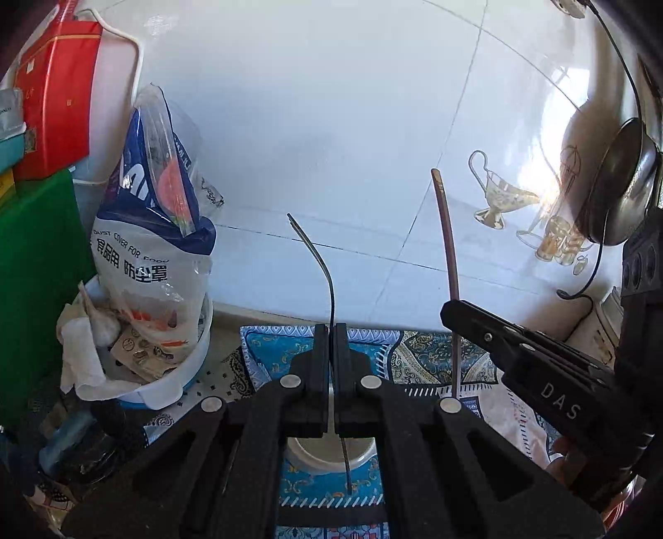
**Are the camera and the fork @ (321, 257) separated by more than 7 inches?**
Yes.

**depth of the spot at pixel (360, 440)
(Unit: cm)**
20.0

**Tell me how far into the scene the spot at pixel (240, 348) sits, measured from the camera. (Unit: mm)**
332

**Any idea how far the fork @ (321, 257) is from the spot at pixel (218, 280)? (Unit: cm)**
14.4

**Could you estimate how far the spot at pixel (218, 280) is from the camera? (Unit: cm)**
31.9

